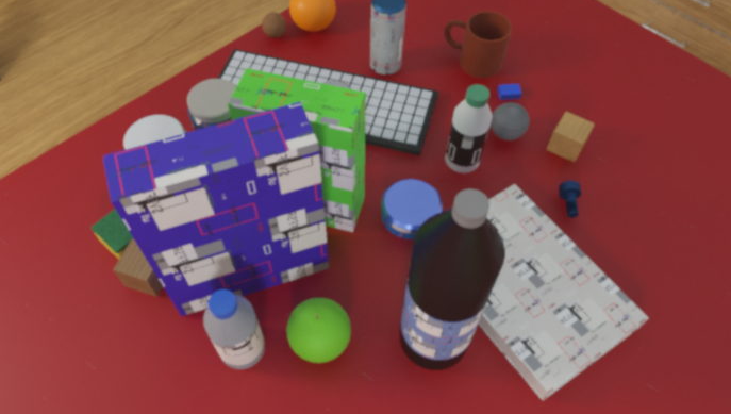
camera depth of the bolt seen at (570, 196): 88.3 centimetres
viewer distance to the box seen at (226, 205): 64.1 centimetres
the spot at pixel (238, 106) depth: 70.5 centimetres
